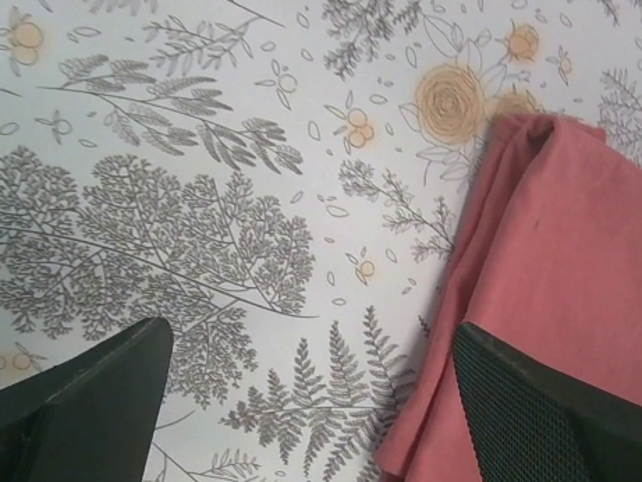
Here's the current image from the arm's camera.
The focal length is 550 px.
Looking at this photo, is the spot at pixel <483, 224> or the spot at pixel <467, 350> farther from where the picture was taken?
=> The spot at pixel <483, 224>
Depth to the spot at pixel <165, 240>, please. In inches, please. Roughly is fine.
=> 9in
How far does the camera sit from the spot at pixel <364, 202>, in inches? Roughly is fine.
=> 10in
Roughly how much farther back than the spot at pixel <9, 468> is the spot at pixel <290, 18>, in inches? Roughly is fine.
=> 7in
Please tell me the depth of the spot at pixel <397, 128> as seen from the camera. In inches, please. Roughly is fine.
=> 11in
What's the 3D distance the spot at pixel <483, 224> to the spot at pixel <165, 240>, in inches? Roughly is fine.
=> 6in
